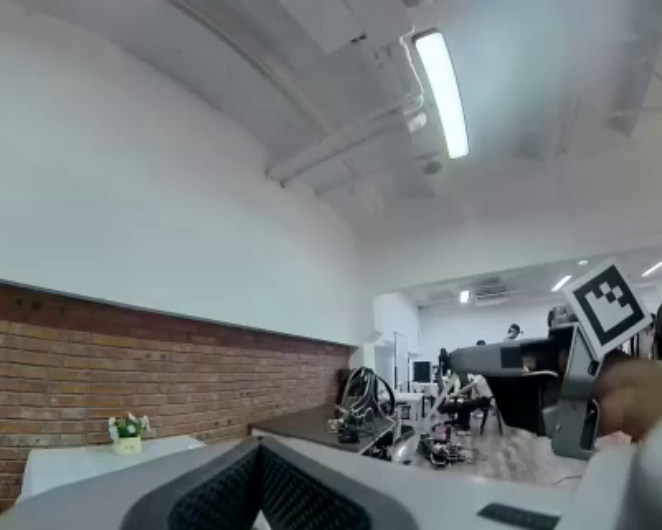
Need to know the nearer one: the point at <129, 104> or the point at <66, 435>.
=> Going with the point at <66, 435>.
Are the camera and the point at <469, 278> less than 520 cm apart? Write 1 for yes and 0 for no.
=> 1
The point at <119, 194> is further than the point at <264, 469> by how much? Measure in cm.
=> About 81.8 cm further away.
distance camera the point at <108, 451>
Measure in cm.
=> Its depth is about 55.6 cm.
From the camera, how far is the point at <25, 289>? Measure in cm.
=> Looks like 51.0 cm.
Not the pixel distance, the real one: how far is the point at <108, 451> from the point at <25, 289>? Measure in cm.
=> approx 78.8 cm
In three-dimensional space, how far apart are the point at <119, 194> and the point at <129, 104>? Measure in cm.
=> Somewhere around 61.7 cm.
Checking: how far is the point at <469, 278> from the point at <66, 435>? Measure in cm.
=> My estimate is 366.8 cm.
